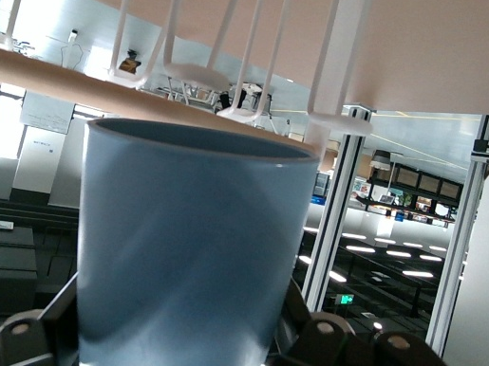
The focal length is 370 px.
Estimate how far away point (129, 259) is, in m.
0.098
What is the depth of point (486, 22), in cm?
34.5
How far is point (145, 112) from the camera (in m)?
0.166
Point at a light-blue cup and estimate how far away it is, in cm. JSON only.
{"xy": [191, 243], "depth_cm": 9.4}
